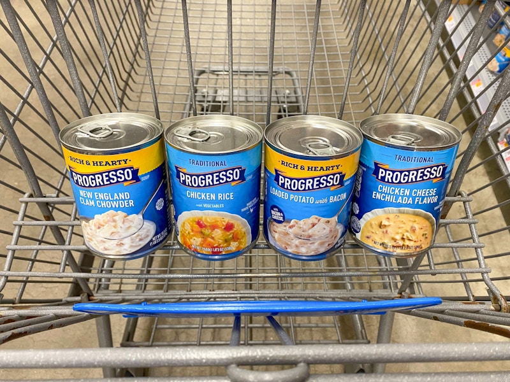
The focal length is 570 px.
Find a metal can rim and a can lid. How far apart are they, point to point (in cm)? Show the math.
Metal can rim: at (108, 118), depth ~ 48.9 cm
Can lid: at (111, 132), depth ~ 47.2 cm
Difference in the image plane ~ 1.5 cm
Depth difference = 48.9 - 47.2 = 1.7 cm
Distance = sqrt(difference in the image plane**2 + depth difference**2) = sqrt(1.5**2 + 1.7**2) = 2.3 cm
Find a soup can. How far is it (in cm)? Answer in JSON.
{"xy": [118, 183], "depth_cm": 43.9}
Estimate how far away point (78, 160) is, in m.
0.434
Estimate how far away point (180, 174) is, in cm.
44.3
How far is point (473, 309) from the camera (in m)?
0.477
